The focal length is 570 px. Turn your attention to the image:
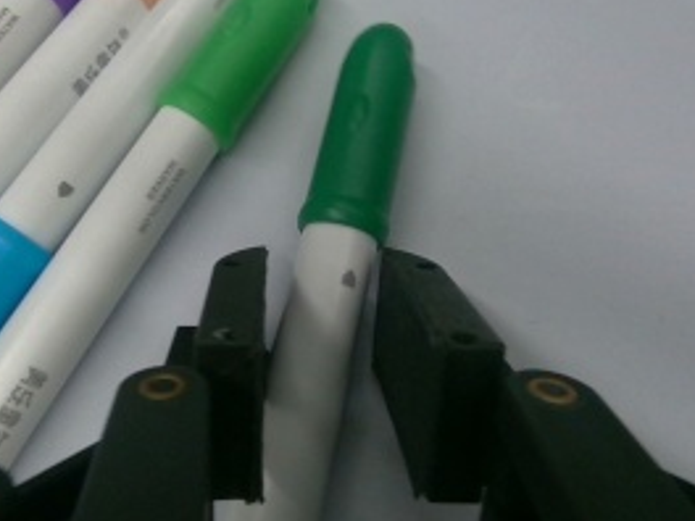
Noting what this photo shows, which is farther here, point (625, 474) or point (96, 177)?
point (96, 177)

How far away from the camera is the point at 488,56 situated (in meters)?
0.136

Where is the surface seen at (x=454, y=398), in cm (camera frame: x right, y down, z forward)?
(1.3, 1.7, 7.3)

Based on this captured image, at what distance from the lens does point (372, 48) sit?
0.105 metres

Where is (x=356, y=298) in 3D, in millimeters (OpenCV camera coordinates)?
(1, 6, 94)

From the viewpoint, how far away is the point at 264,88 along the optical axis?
0.121 meters

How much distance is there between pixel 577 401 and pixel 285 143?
0.081 meters

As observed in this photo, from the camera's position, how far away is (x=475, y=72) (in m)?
0.134

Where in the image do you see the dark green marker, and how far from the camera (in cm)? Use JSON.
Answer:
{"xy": [359, 122], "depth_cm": 10.2}

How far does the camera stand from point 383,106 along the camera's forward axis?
0.102m

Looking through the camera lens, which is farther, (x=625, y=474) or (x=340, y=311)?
(x=340, y=311)

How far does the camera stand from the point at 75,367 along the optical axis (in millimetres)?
103

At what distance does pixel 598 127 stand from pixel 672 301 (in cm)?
3.9

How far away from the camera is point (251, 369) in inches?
2.74

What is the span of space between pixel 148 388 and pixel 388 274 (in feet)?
0.134

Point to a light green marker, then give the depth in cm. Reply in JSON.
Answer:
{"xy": [235, 56], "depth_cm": 11.6}

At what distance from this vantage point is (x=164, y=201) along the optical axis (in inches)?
4.26

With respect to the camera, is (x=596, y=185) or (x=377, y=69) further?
(x=596, y=185)

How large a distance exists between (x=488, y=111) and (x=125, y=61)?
8.0 centimetres
